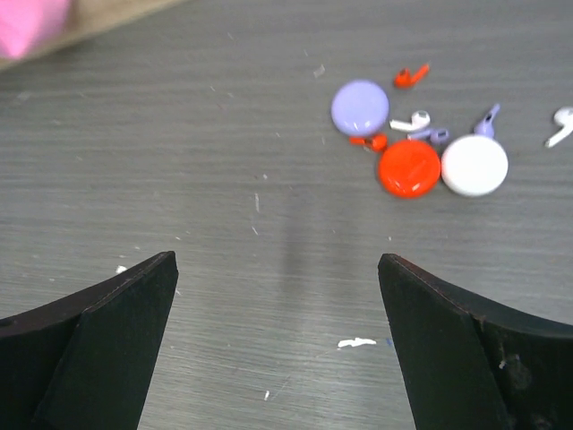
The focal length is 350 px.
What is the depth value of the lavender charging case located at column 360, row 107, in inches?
11.7in

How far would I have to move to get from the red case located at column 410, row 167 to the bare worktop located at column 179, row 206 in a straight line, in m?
0.214m

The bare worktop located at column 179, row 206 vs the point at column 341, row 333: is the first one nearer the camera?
no

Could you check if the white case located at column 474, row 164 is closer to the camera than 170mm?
no

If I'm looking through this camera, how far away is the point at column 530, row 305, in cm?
27.2cm

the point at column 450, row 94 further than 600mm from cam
no

